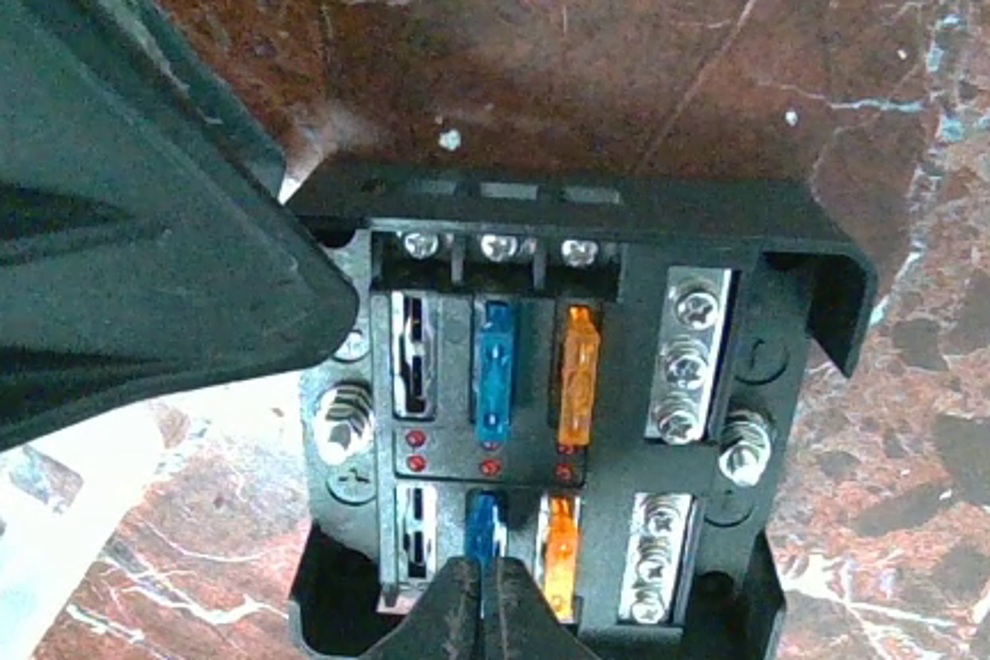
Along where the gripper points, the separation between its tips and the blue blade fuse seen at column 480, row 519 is 8 mm.
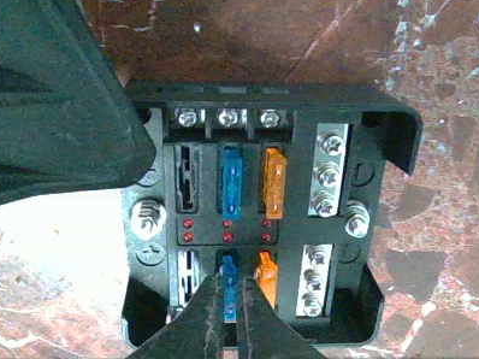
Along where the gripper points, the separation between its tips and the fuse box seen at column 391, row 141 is 29 mm.
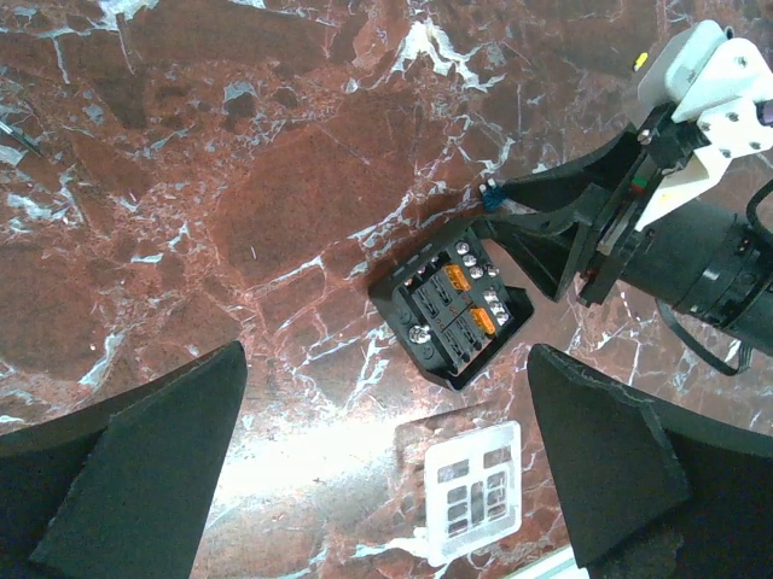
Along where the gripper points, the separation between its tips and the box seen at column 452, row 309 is 105 mm.
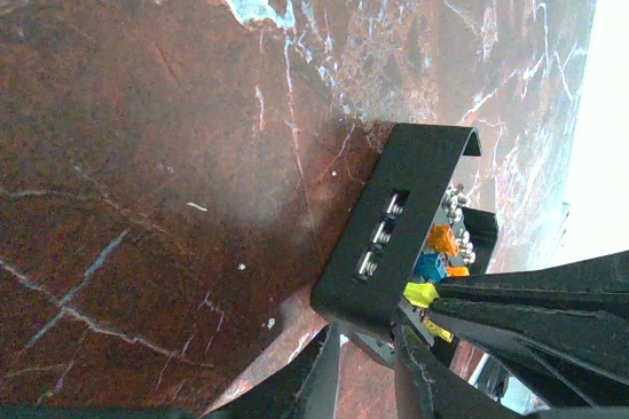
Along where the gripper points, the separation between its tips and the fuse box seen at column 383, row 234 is 31 mm.
